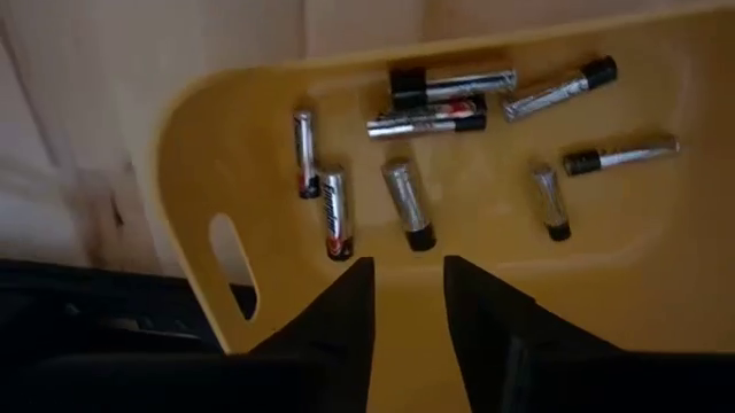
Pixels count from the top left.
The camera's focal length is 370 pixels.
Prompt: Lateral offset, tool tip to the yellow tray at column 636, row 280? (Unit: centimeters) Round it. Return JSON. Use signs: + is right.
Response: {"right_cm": 12}

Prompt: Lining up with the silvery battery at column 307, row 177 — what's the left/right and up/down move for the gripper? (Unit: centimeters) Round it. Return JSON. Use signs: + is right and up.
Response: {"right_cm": -4, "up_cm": 1}

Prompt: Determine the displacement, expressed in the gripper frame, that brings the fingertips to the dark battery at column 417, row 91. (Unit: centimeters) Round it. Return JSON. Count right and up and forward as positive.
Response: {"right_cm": 1, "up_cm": 5, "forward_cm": 6}

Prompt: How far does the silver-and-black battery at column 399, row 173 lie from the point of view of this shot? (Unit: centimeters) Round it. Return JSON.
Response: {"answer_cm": 17}

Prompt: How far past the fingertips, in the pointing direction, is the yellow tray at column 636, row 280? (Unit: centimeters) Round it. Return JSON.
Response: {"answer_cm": 6}

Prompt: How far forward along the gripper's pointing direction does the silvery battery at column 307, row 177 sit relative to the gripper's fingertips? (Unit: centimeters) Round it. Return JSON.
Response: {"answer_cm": 7}

